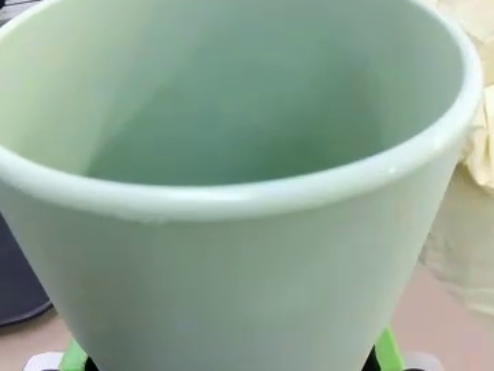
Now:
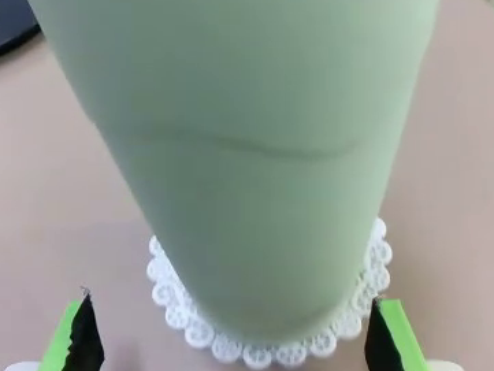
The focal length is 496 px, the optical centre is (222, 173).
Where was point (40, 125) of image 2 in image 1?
out of view
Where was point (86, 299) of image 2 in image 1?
out of view
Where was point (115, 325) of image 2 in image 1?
out of view
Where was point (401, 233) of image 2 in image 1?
out of view
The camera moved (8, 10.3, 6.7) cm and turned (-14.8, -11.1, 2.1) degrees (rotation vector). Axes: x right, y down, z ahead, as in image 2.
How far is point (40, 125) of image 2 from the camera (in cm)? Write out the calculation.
Match in image 1: out of view, so can't triangulate
Depth ≈ 26.8 cm
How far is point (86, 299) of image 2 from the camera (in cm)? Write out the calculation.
Match in image 1: out of view, so can't triangulate
Depth ≈ 14.1 cm
